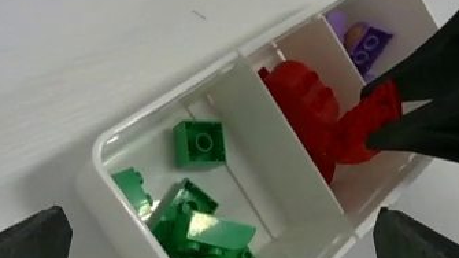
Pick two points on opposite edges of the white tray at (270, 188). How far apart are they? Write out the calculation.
Real size: about 14.2 cm
Opposite edges: (224, 57), (353, 242)
Size in pixels = sqrt((353 - 224)^2 + (242 - 57)^2) = 226 px
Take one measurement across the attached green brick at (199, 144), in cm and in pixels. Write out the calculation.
Real size: about 3.6 cm
Opposite edges: (174, 144), (224, 144)
Size in pixels = 224 - 174 = 50 px
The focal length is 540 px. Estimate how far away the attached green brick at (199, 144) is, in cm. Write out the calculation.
Distance = focal length * real size / size in pixels = 540 * 3.6 / 50 = 38.9 cm
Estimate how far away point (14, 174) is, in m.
0.334
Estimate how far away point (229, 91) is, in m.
0.391
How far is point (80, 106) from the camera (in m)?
0.366
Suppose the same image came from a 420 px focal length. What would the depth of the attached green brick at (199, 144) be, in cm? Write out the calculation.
Distance = focal length * real size / size in pixels = 420 * 3.6 / 50 = 30.2 cm
